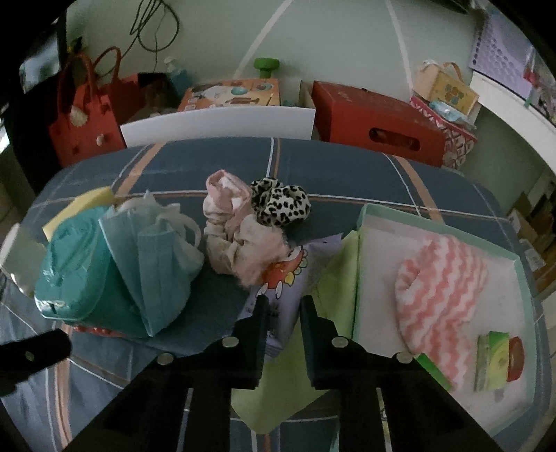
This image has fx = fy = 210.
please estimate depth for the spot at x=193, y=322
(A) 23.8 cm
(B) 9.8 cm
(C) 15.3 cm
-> C
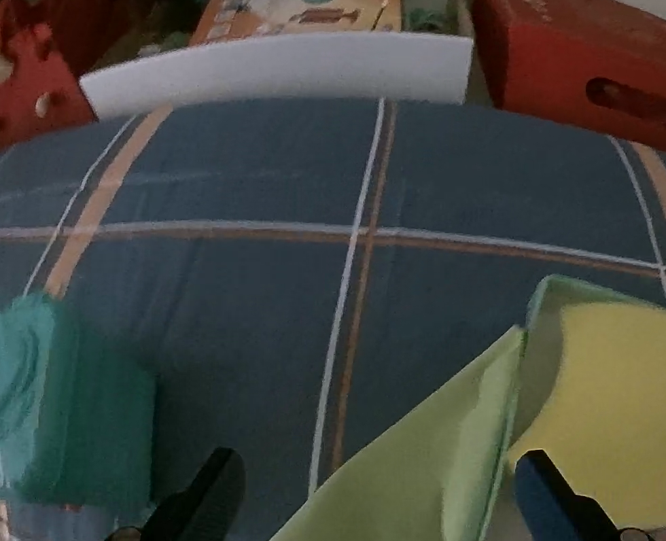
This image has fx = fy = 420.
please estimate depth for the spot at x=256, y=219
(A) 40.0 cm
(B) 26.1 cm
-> B
